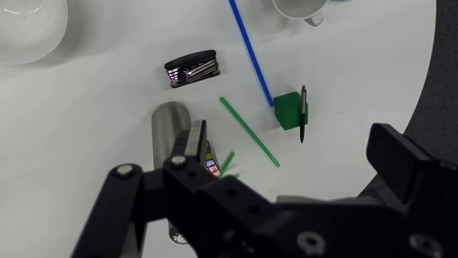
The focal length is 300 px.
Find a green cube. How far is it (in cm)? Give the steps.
Pixel: (288, 110)
Edge pixels: (287, 94), (290, 128)
Apparent size = √((290 − 287)² + (128 − 94)²) = 34 px
Real size ≈ 6.9 cm
Distance = focal length × real size / apparent size = 300 × 6.9 / 34 = 60.9 cm
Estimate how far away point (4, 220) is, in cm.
59.2
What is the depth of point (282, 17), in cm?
50.1
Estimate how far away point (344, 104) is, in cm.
64.5
